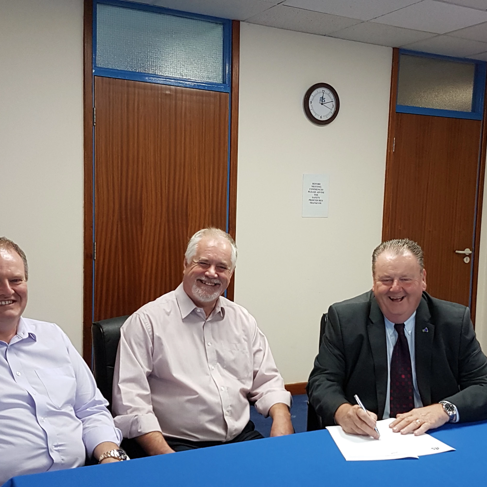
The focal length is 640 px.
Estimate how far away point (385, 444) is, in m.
1.853
